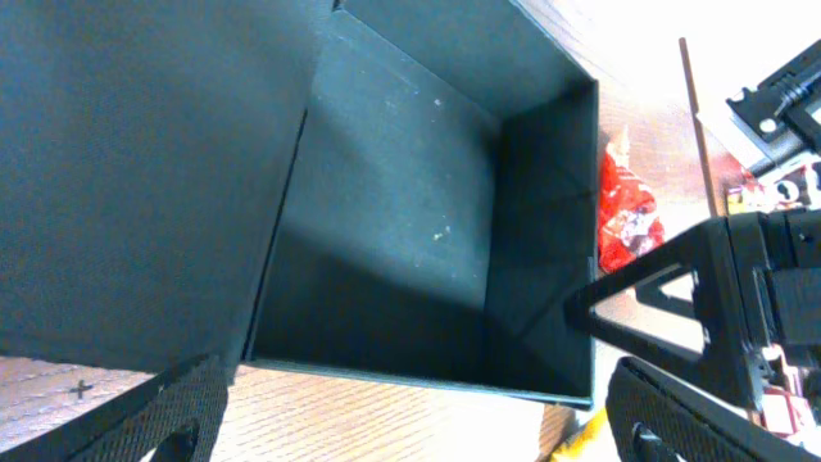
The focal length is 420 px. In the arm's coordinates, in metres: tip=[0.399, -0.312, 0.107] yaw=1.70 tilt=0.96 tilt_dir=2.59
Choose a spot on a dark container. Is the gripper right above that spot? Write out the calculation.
Dark container: at (361, 243)
Where the gripper would land: (236, 353)
Error right in the picture ≈ 0.059 m
Error up in the picture ≈ 0.056 m
Picture right, in the arm's axes = (cos(yaw), sin(yaw)) = (cos(1.70), sin(1.70)) = (-0.129, 0.992)
Picture up, in the arm's axes = (-sin(yaw), cos(yaw)) = (-0.992, -0.129)
Move = error right × picture right + error up × picture up = 0.059 × (-0.129, 0.992) + 0.056 × (-0.992, -0.129) = (-0.063, 0.051) m
Target = tip + move = (0.399, -0.312) + (-0.063, 0.051) = (0.336, -0.261) m
Length of the move = √((-0.063)² + 0.051²) = 0.081 m
Lined up (within 0.02 m)? 0.081 ≥ 0.02, so no
